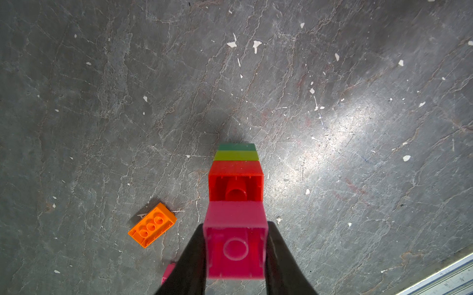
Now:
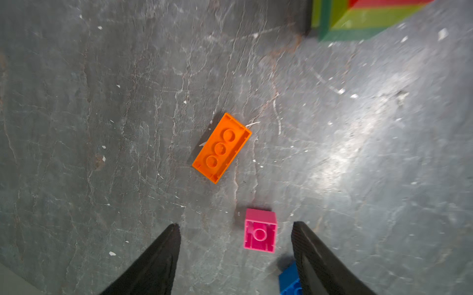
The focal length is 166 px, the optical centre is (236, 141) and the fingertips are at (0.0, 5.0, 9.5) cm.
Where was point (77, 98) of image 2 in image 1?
[31, 156]
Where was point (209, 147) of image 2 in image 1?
[143, 223]
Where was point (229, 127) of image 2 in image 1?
[159, 215]
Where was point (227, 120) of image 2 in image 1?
[158, 209]
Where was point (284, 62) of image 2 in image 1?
[206, 179]
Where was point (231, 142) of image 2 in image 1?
[159, 225]
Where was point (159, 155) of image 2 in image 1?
[103, 214]
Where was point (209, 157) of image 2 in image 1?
[142, 230]
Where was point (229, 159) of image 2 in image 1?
[156, 235]
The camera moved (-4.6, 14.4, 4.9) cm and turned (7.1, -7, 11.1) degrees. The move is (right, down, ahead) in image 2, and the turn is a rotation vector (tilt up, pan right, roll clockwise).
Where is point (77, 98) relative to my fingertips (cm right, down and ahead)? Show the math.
Same point in image 1: (31, 156)
Lens distortion: small
Corrected for the turn = (31, 156) rotated by (-7.1, 7, -11.1) degrees = (78, 208)
Parallax in y = 208 - 98 = 110 px
Pixels from centre = 208 - 141 = 67 px
Depth = (focal length * move down - pixels from centre * move ahead) / parallax = (166 * 14.4 - 67 * 4.9) / 110 = (2390.4 - 328.3) / 110 = 2062.1 / 110 = 18.7 cm
Right of the camera: about -18.0 cm
Down from the camera: about -4.5 cm
Offset = (right, down, depth) - fingertips = (-18.0, -4.5, 18.7) - (0.0, 5.0, 9.5) = (-18.0, -9.5, 9.2) cm
Between the fingers? no
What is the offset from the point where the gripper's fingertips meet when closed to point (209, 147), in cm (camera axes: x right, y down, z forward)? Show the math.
Same point in image 1: (143, 223)
Lens distortion: small
Corrected for the turn = (143, 223) rotated by (-7.1, 7, -11.1) degrees = (181, 260)
Parallax in y = 260 - 147 = 113 px
Pixels from centre = 260 - 141 = 119 px
Depth = (focal length * move down - pixels from centre * move ahead) / parallax = (166 * 14.4 - 119 * 4.9) / 113 = (2390.4 - 583.1) / 113 = 1807.3 / 113 = 16.0 cm
Right of the camera = (x - centre x) * depth / focal length = (209 - 236) * 16.0 / 166 = -2.6 cm
Down from the camera = (y - centre y) * depth / focal length = (147 - 141) * 16.0 / 166 = 0.6 cm
Offset = (right, down, depth) - fingertips = (-2.6, 0.6, 16.0) - (0.0, 5.0, 9.5) = (-2.6, -4.4, 6.5) cm
Between the fingers? no
